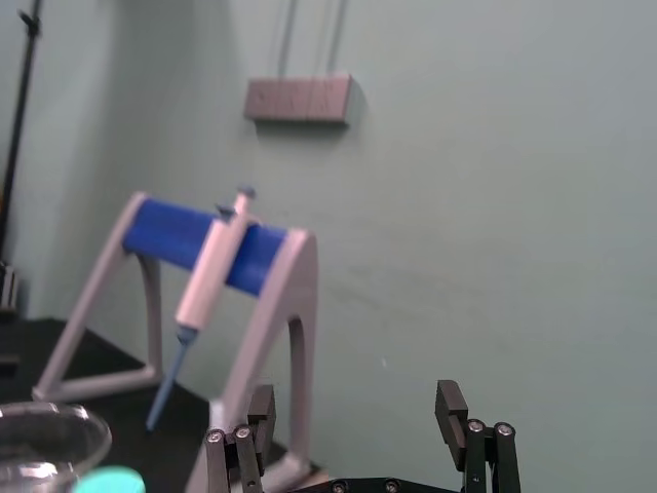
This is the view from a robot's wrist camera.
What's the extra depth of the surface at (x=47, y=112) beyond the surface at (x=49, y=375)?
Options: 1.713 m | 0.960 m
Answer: 0.960 m
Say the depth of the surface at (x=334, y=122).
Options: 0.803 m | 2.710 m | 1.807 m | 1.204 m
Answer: 0.803 m
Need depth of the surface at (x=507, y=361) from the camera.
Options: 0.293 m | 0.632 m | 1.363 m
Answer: 0.632 m
